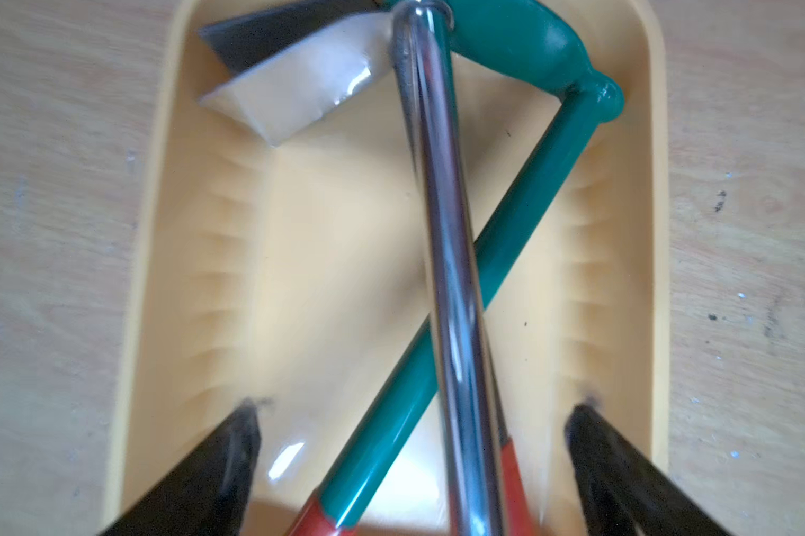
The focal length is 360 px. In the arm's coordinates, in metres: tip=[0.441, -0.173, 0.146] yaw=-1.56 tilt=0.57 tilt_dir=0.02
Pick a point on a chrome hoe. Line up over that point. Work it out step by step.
Chrome hoe: pixel (445, 230)
Going straight down, the gripper lands at: (405, 359)
Offset right in the image ≈ 0.018 m
Offset up in the image ≈ 0.053 m
Image right, in the arm's axes = (cos(yaw), sin(yaw)) = (cos(-1.56), sin(-1.56)) = (0.011, -1.000)
Image up, in the arm's axes = (-sin(yaw), cos(yaw)) = (1.000, 0.011)
Move = offset right × image right + offset up × image up = 0.018 × (0.011, -1.000) + 0.053 × (1.000, 0.011) = (0.053, -0.017) m
Goal = tip + move = (0.441, -0.173) + (0.053, -0.017) = (0.494, -0.190) m
Length of the move = √(0.053² + (-0.017)²) = 0.056 m
Lined up before the move (within 0.02 m)? 0.056 ≥ 0.02, so no
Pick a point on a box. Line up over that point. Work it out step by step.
Box: pixel (149, 285)
Going straight down, the gripper lands at: (405, 359)
Offset right in the image ≈ -0.125 m
Offset up in the image ≈ 0.030 m
Image right, in the arm's axes = (cos(yaw), sin(yaw)) = (cos(-1.56), sin(-1.56)) = (0.011, -1.000)
Image up, in the arm's axes = (-sin(yaw), cos(yaw)) = (1.000, 0.011)
Move = offset right × image right + offset up × image up = -0.125 × (0.011, -1.000) + 0.030 × (1.000, 0.011) = (0.029, 0.125) m
Goal = tip + move = (0.441, -0.173) + (0.029, 0.125) = (0.470, -0.048) m
Length of the move = √(0.029² + 0.125²) = 0.128 m
Lined up before the move (within 0.02 m)? 0.128 ≥ 0.02, so no
